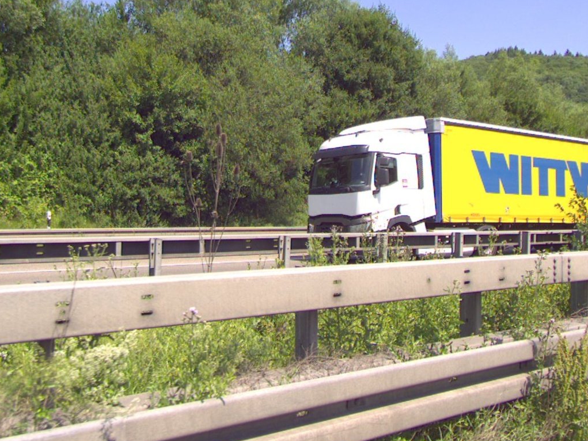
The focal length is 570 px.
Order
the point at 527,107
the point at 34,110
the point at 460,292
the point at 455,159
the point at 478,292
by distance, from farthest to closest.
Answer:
the point at 527,107 > the point at 34,110 > the point at 455,159 > the point at 478,292 > the point at 460,292

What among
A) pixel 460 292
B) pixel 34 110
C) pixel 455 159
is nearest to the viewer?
pixel 460 292

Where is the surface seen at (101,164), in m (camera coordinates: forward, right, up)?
(23.97, -8.49, 2.36)

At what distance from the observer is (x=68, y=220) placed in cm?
2130

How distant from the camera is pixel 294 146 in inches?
1077

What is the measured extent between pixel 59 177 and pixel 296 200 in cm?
1322

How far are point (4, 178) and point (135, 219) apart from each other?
5667 mm

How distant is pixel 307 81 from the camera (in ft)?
106

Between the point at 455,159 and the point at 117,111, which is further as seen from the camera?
the point at 117,111

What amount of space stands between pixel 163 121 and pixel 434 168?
42.8ft

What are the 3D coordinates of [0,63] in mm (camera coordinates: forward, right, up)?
(23696, -13171, 6801)

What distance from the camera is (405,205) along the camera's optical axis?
16.2 m

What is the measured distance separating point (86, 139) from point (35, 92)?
3183mm

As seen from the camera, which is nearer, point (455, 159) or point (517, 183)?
point (455, 159)

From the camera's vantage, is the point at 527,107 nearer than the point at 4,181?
No

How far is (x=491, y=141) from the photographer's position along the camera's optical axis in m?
18.5

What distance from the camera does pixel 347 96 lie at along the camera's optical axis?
33096 mm

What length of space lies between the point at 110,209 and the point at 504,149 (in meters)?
15.2

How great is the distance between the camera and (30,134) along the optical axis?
2323 cm

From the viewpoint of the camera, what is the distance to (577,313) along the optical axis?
4.37 m

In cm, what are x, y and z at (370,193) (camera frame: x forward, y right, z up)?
(1639, 207, 74)

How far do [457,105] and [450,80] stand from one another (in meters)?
2.34

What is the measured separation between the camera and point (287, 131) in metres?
27.5
